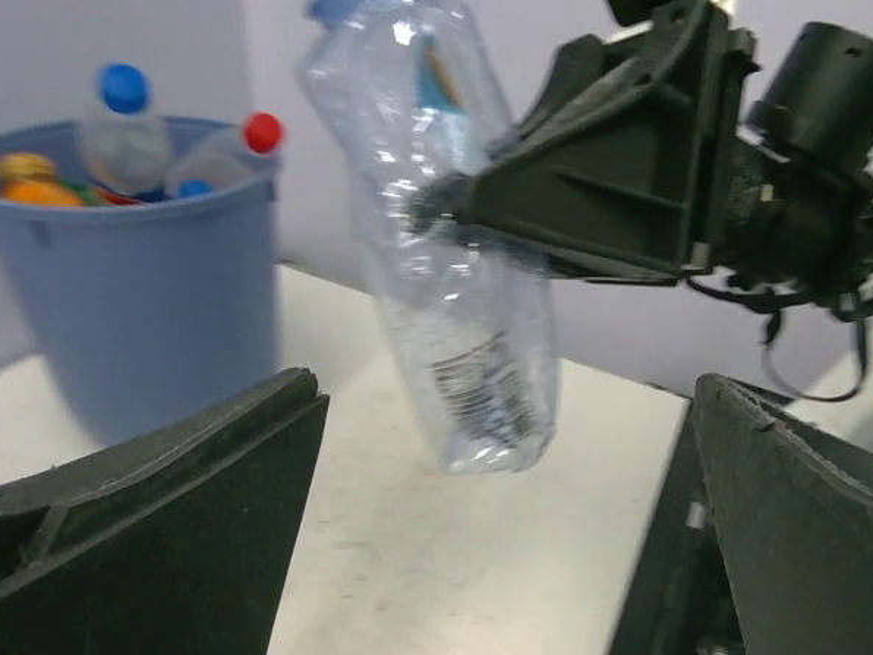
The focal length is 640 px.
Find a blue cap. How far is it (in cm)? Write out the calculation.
Location: (120, 79)
Opposite edges: (123, 65), (123, 113)
Size in pixels = 113 - 65 = 48 px
Physical size ≈ 3.1 cm
Depth = focal length · physical size / size in pixels = 640 · 3.1 / 48 = 41.3 cm
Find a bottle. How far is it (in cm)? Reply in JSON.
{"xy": [125, 148], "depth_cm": 46.0}
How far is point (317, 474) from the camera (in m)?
0.615
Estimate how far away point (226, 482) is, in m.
0.102
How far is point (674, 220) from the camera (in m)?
0.216
